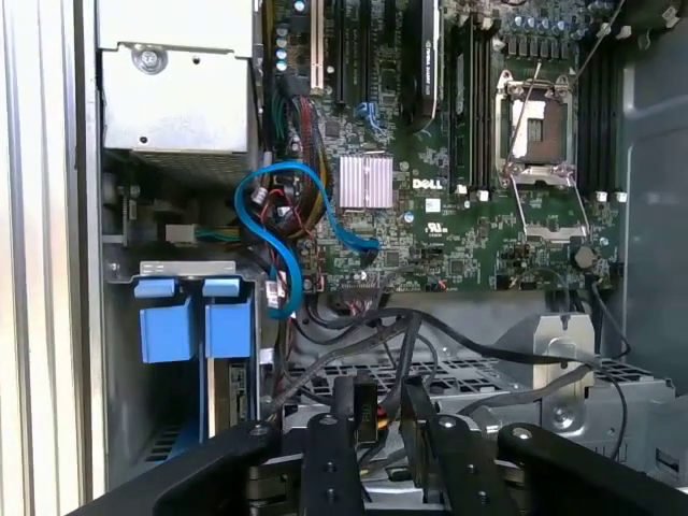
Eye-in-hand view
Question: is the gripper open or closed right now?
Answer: it's partly open, with a gap between its black fingers.

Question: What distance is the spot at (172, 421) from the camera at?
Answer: approximately 29.7 centimeters

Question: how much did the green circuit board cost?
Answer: i can't tell its price from a photo.

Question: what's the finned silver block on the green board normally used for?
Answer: it's a heatsink, used to carry heat away from a chip.

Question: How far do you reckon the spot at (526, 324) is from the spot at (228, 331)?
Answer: approximately 21.5 centimeters

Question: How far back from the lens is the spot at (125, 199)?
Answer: approximately 21.0 centimeters

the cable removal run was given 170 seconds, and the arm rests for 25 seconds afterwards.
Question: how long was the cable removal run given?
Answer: it was given 170 seconds.

